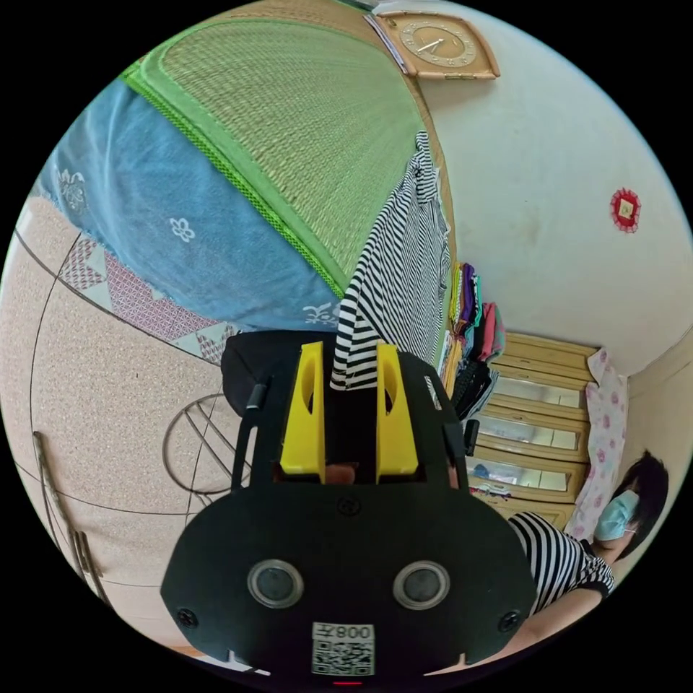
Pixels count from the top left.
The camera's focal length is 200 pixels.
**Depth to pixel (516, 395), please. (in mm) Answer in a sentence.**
It's about 1268 mm away.

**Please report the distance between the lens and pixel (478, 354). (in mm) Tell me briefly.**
Around 1160 mm.

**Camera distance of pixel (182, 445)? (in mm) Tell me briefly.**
Roughly 409 mm from the viewpoint.

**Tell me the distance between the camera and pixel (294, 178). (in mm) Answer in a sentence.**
I'd estimate 90 mm.

